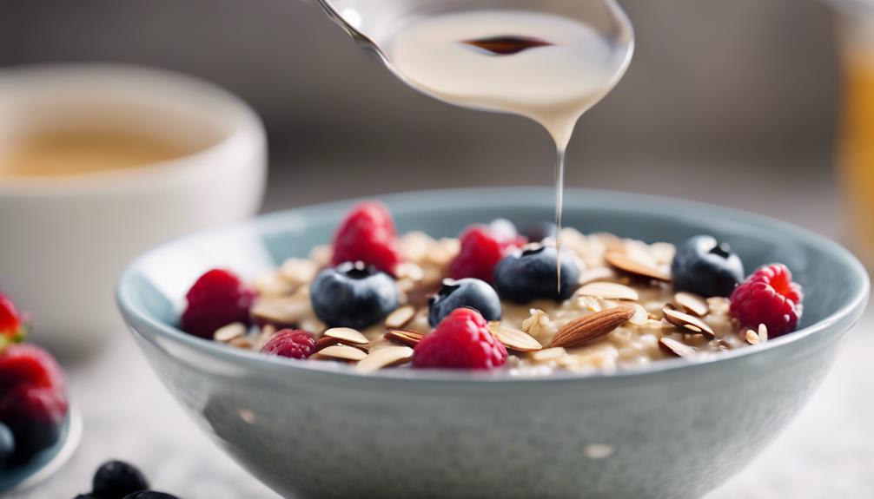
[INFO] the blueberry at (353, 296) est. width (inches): 0.8
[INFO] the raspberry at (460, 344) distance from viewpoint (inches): 12.7
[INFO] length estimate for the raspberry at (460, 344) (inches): 0.7
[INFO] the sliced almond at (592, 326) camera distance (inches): 13.5
